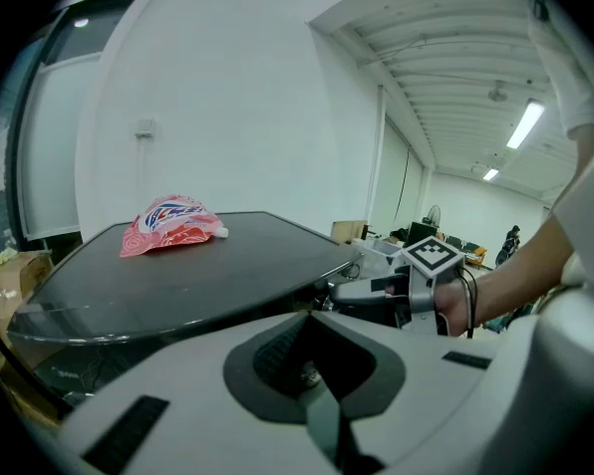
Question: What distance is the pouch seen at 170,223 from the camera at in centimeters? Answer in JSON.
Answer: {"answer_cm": 25.9}

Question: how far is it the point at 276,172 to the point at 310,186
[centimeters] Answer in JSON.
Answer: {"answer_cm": 29.5}

